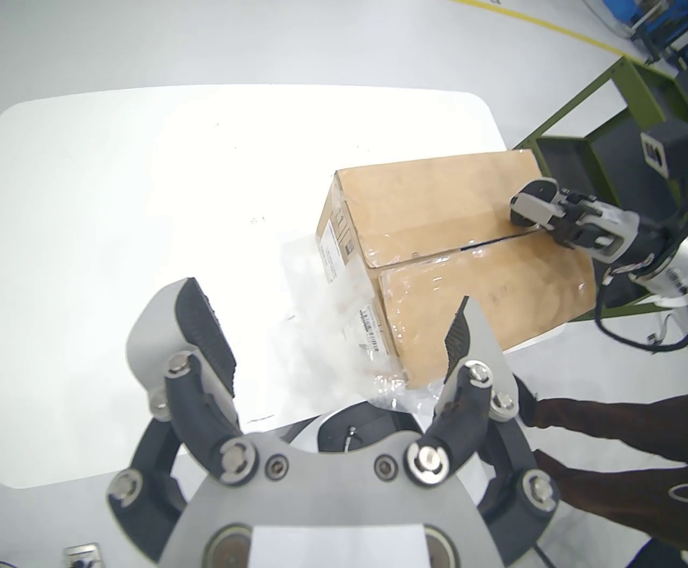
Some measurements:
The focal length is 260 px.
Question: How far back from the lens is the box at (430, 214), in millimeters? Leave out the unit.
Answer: 296

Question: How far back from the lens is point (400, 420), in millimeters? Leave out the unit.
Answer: 748

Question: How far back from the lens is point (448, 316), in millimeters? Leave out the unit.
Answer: 267

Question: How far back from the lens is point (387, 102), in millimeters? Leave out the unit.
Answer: 530

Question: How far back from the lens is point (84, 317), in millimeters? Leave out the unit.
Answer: 332

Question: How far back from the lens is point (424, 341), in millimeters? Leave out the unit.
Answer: 254

